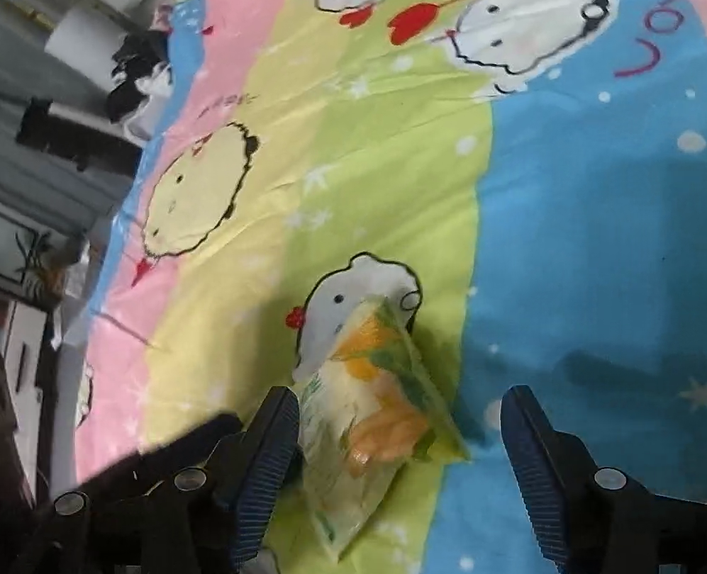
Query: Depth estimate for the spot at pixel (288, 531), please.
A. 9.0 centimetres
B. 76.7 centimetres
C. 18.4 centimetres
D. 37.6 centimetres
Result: C. 18.4 centimetres
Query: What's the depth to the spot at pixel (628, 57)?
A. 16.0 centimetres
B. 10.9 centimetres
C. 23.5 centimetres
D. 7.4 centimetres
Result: A. 16.0 centimetres
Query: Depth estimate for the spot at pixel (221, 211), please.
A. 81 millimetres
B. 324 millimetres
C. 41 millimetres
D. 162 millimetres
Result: B. 324 millimetres
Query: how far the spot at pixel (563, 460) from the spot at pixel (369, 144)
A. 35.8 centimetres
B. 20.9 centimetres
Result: B. 20.9 centimetres
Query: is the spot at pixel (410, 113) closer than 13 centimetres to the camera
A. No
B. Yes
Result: A. No
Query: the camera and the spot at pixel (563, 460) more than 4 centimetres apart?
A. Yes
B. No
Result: A. Yes
